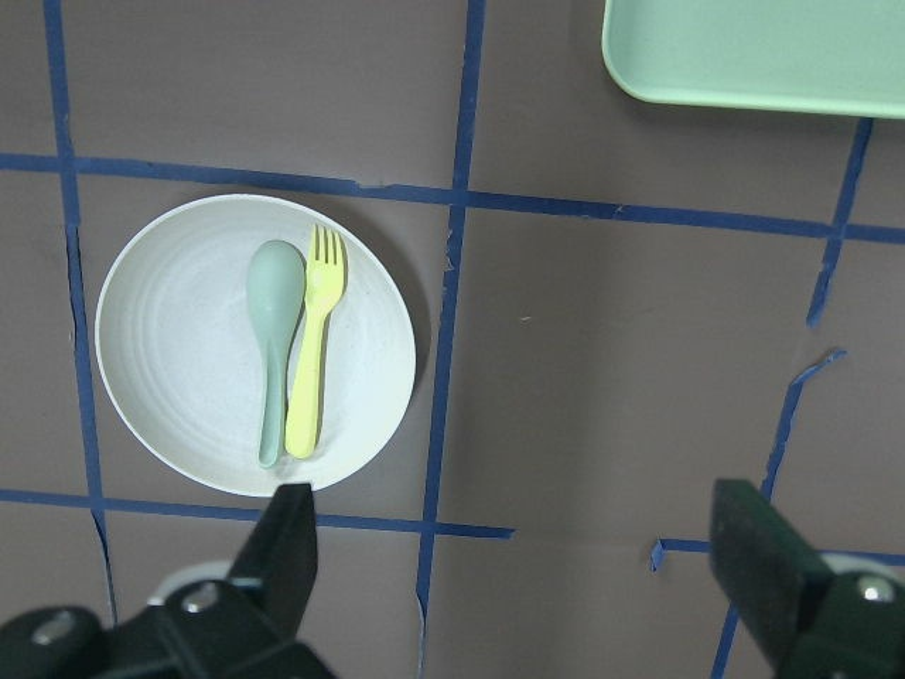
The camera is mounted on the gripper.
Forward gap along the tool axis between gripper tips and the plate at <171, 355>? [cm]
Approximately 27.1 cm.

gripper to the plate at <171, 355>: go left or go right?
Left, I think.

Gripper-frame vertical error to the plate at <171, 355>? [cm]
Shift 3.1 cm down.

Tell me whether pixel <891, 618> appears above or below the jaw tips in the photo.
In the photo, pixel <891, 618> is below the jaw tips.

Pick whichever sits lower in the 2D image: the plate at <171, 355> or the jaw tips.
In the 2D image, the jaw tips appear lower than the plate at <171, 355>.

